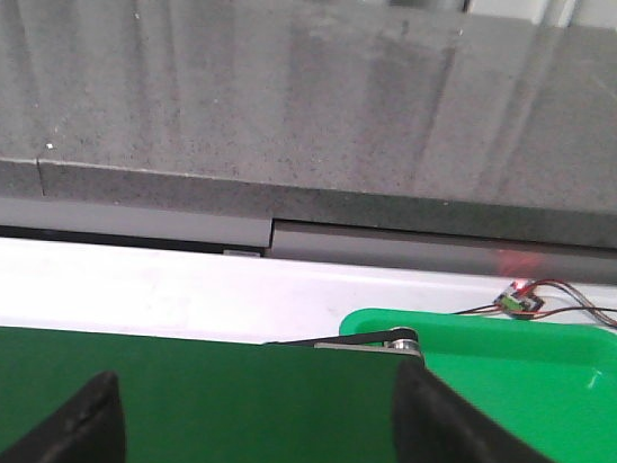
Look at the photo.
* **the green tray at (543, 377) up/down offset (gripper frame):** down: 196 mm
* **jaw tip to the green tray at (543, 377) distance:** 449 mm
